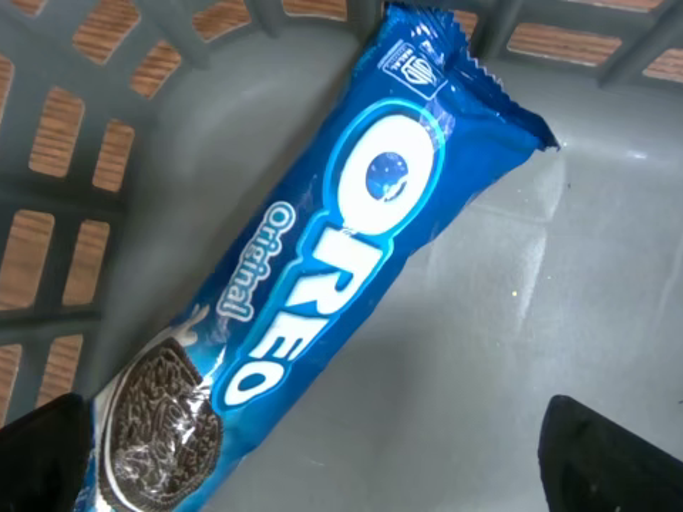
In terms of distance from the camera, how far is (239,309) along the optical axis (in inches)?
4.15

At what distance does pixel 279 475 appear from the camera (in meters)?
0.15

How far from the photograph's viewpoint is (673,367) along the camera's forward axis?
13.9 cm

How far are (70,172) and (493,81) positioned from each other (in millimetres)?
104

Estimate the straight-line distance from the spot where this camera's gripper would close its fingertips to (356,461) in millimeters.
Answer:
63

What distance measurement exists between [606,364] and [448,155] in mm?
84

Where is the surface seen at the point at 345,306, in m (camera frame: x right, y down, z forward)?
(0.001, 0.012, 0.110)

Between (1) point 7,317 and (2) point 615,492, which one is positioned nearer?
(2) point 615,492

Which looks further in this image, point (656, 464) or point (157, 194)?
point (157, 194)

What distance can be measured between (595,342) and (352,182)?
92 mm

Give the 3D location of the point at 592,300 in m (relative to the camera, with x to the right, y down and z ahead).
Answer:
(0.073, 0.013, 0.140)

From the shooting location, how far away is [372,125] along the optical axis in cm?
10.2

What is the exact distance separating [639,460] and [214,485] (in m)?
0.10

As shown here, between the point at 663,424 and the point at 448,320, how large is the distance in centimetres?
6.8

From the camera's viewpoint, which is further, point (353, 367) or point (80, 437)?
point (353, 367)

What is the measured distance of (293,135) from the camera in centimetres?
13.8

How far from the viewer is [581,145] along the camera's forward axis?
135mm

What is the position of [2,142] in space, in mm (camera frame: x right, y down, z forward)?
(-70, -23, 89)

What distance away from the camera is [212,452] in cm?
11.4

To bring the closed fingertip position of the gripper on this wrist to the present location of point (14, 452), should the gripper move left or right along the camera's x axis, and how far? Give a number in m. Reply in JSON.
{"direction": "left", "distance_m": 0.043}

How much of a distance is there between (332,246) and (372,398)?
0.07 m

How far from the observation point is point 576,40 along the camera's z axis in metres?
0.11

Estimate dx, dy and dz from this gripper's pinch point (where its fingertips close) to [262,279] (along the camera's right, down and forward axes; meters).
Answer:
(-0.010, -0.029, 0.009)

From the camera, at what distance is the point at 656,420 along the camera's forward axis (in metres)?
0.14

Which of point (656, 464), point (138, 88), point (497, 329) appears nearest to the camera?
point (656, 464)

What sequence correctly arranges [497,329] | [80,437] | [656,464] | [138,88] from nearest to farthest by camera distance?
[656,464] < [80,437] < [138,88] < [497,329]

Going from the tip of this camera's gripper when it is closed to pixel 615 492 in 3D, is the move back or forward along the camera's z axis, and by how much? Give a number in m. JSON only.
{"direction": "back", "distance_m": 0.025}
